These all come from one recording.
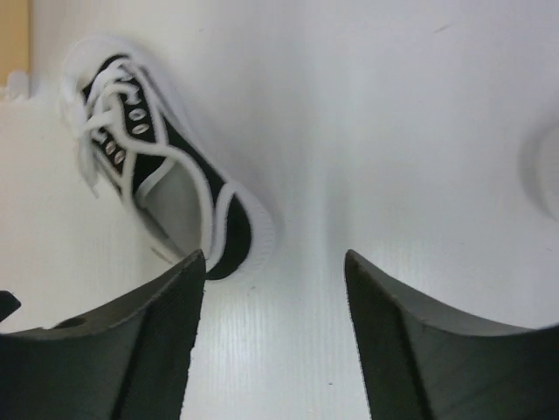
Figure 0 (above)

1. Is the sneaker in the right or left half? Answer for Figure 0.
left
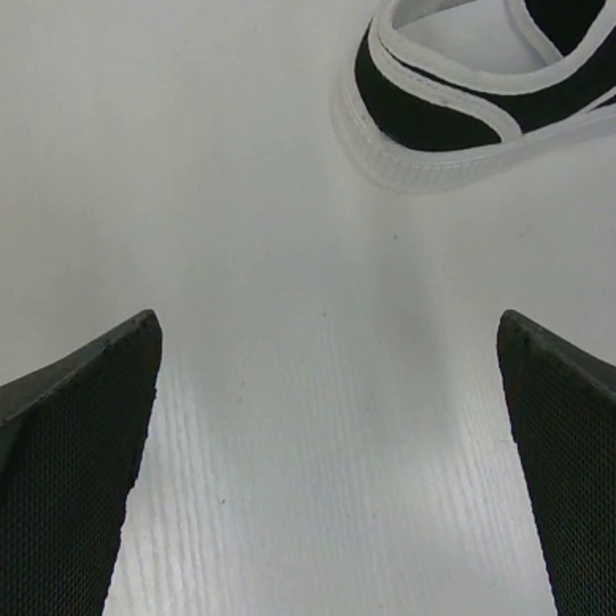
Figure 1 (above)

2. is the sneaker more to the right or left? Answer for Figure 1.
right
